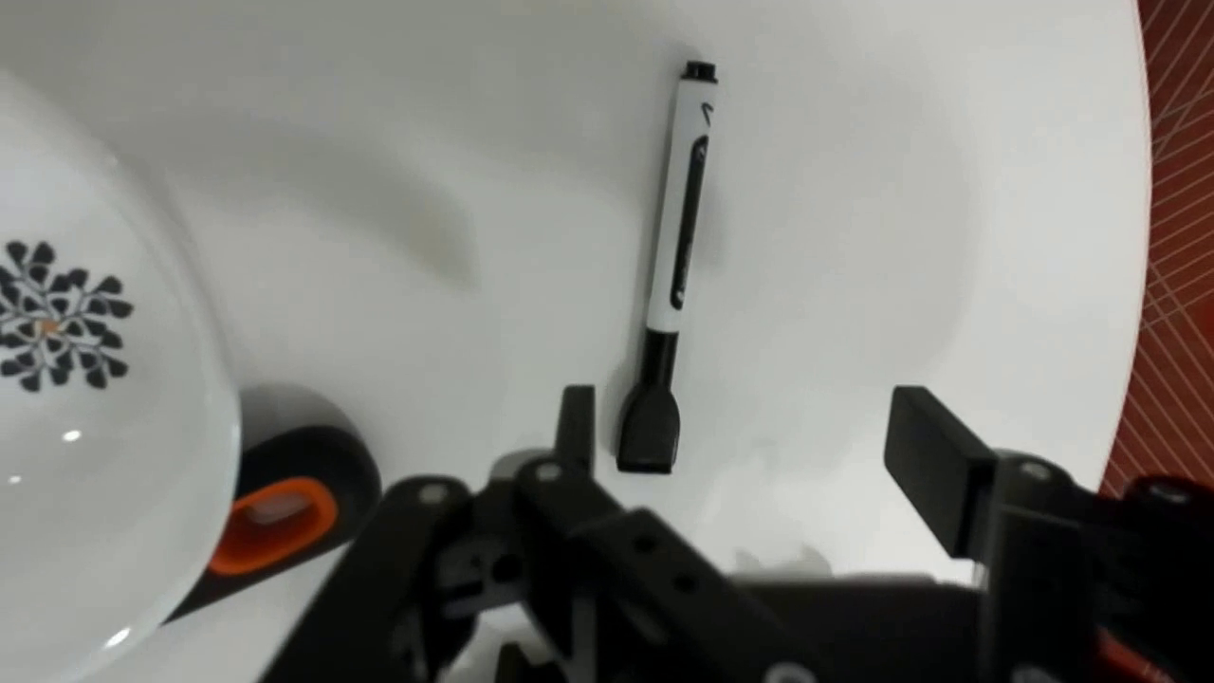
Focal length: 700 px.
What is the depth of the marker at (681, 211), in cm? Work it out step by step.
Physical size ≈ 12.7 cm
Edges: (643, 472), (704, 61)
Size in the image = √((704 − 643)² + (472 − 61)²) = 416 px
Distance = focal length × physical size / size in the image = 700 × 12.7 / 416 = 21.4 cm
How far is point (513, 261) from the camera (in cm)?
20.7
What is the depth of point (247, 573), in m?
0.188
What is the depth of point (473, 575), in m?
0.114
